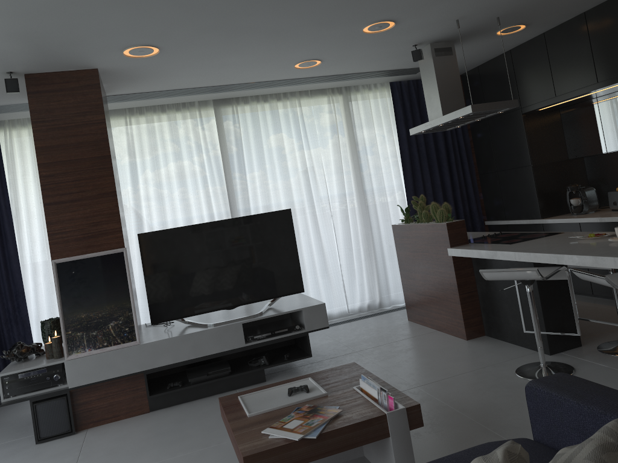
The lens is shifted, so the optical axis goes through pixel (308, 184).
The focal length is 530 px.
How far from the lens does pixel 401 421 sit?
2321mm

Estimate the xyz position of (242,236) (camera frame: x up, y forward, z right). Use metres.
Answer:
(-0.42, 4.31, -0.53)

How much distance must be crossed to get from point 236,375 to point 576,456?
3.06 meters

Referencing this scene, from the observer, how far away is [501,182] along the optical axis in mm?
6008

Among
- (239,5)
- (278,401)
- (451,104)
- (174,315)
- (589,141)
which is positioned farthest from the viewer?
(589,141)

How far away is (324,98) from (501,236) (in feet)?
8.30

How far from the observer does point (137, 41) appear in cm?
355

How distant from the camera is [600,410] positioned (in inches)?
66.0

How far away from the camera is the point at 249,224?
4.33 meters

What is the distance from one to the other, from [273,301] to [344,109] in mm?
2584

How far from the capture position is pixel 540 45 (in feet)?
16.9

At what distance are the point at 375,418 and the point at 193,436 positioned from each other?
1508mm

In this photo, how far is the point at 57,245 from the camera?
378 centimetres

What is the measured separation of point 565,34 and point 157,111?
4011mm

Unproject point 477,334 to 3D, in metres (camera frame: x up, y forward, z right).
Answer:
(-1.23, 4.35, 1.38)

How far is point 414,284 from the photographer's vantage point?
16.5 feet

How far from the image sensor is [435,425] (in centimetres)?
288

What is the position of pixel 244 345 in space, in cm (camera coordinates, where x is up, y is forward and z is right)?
(-122, 403, -49)

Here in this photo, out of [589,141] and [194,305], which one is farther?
[589,141]

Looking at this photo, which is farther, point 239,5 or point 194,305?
point 194,305

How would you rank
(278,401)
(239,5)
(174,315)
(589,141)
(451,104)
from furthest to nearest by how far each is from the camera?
(589,141) > (451,104) > (174,315) > (239,5) > (278,401)

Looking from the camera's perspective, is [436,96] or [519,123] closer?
[436,96]

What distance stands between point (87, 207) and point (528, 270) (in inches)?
118
